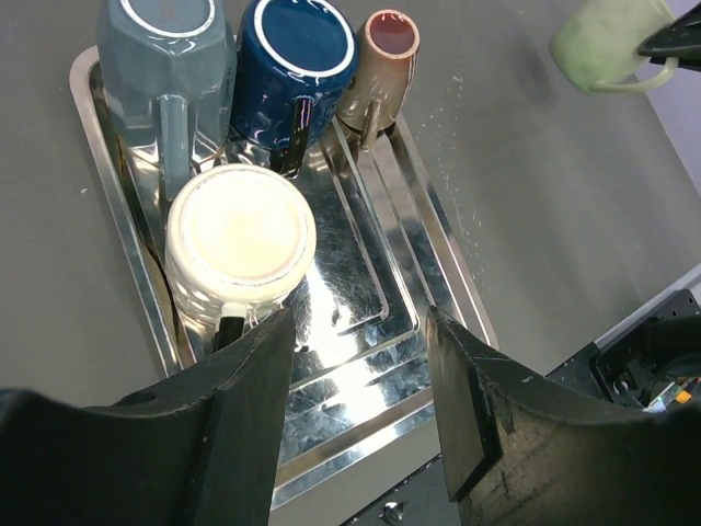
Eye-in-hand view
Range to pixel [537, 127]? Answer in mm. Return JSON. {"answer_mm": 490}
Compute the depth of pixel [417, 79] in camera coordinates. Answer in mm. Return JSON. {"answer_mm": 436}
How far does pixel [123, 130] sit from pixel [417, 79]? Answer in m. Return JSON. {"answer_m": 0.283}
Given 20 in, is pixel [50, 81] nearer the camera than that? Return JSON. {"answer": true}
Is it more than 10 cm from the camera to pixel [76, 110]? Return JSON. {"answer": true}
